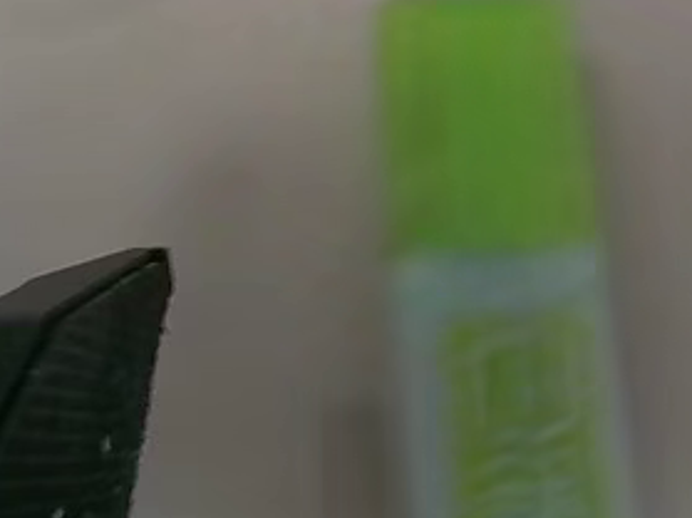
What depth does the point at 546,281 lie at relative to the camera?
126 millimetres

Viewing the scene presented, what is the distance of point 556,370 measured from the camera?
0.123 m

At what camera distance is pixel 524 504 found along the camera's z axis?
11.9 cm

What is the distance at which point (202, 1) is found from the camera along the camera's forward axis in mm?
137

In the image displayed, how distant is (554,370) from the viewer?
123 mm

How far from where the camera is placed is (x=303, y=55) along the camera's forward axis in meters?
0.136

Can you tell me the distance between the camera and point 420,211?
12.9 cm

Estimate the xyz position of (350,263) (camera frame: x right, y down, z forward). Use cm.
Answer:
(0.1, 0.0, 12.7)

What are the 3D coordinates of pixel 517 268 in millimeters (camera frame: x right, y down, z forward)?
(22, 1, 127)

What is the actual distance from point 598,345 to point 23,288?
0.071 metres

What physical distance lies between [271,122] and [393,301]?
30 millimetres

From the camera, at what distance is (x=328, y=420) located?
4.76 inches

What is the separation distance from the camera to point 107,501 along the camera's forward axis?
8.6 centimetres

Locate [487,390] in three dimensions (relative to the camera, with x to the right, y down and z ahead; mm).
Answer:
(18, 16, 122)

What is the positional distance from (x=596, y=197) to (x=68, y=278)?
2.81 inches
